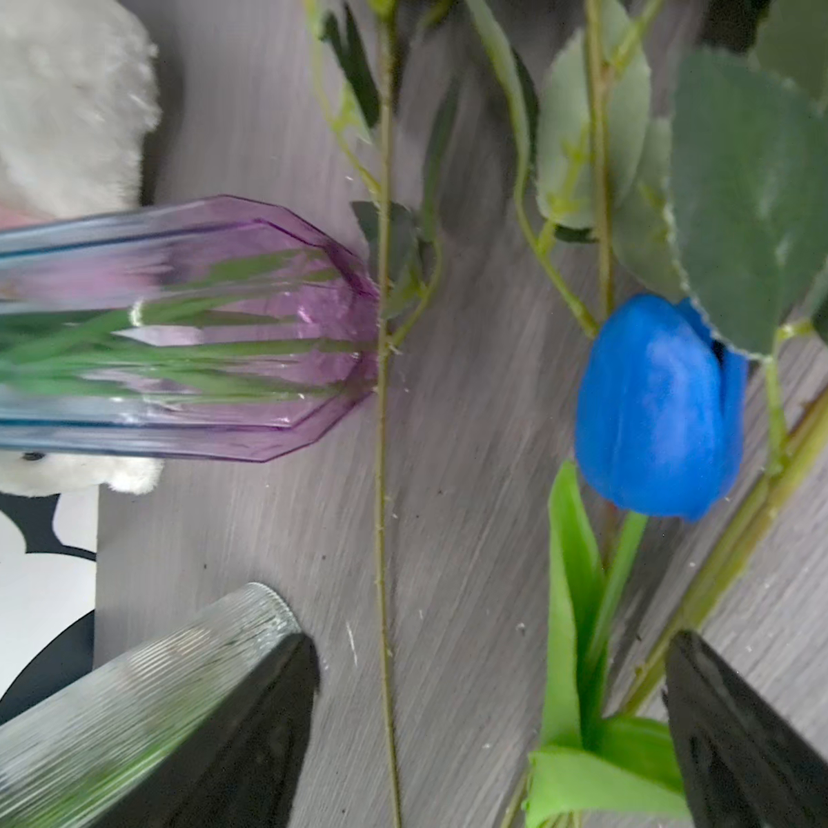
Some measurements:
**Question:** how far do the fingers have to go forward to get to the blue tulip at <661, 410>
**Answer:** 1.4cm

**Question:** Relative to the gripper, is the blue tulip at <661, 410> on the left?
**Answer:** No

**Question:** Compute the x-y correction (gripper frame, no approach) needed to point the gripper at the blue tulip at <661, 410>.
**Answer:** Right by 3.3cm / up by 4.7cm

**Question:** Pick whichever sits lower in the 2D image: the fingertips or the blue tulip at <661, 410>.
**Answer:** The fingertips

